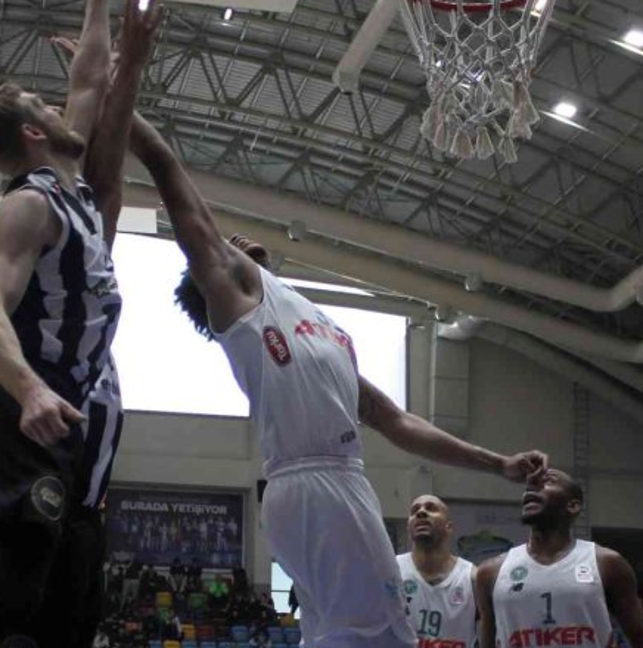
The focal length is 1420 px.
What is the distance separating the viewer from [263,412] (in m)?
3.92

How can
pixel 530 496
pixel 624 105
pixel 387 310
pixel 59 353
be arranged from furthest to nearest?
pixel 387 310
pixel 624 105
pixel 530 496
pixel 59 353

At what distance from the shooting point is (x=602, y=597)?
197 inches

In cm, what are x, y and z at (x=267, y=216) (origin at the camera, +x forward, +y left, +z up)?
(2799, 106, 209)

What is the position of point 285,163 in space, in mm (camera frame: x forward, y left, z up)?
(29860, 763, 3325)

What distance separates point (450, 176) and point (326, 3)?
5329 mm

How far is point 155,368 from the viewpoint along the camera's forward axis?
32.9m

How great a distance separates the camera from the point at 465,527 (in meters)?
33.4

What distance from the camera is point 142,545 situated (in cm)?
3210

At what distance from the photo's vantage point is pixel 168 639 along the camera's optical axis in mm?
29534

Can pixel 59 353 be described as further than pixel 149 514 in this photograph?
No

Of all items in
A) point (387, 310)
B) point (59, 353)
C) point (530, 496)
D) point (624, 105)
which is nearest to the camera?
point (59, 353)

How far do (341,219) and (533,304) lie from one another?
685 centimetres

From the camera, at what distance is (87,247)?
3469mm

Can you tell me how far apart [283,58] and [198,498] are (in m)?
11.3

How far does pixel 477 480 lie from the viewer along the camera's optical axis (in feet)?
111

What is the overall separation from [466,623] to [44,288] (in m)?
3.21

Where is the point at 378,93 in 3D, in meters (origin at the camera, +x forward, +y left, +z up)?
(26.30, -1.02, 4.16)

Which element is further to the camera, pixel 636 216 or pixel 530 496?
pixel 636 216

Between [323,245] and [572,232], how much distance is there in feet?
17.7

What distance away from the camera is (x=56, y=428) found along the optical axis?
2859mm

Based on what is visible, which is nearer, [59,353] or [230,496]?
[59,353]

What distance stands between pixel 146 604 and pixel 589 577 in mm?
26702
